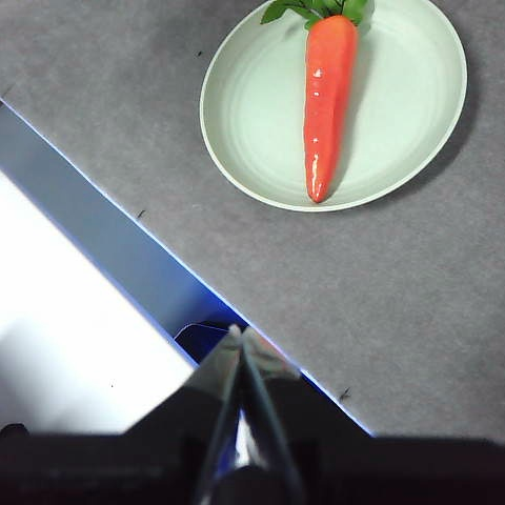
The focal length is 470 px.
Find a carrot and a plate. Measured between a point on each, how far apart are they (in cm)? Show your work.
Carrot: pixel (328, 99), depth ≈ 34.8 cm
Plate: pixel (403, 115), depth ≈ 35.6 cm
Offset across the image ≈ 5.8 cm
Depth offset = 35.6 − 34.8 = 0.8 cm
Total distance = √(offset across the image² + depth offset²) = √(5.8² + 0.8²) = 5.9 cm
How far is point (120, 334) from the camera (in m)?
0.41
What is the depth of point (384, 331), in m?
0.32
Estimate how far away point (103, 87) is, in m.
0.45
